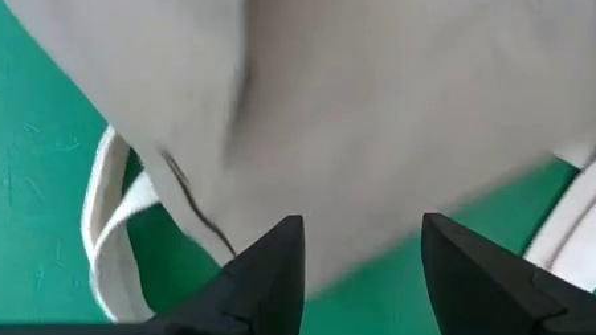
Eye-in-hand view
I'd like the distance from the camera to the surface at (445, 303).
roughly 8.8 centimetres
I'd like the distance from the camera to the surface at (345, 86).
roughly 17.1 centimetres
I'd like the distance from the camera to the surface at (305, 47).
roughly 16.9 centimetres
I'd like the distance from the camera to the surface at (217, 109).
roughly 16.9 centimetres
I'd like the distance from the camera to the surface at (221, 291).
roughly 6.6 centimetres
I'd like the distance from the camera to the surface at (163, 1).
roughly 16.7 centimetres
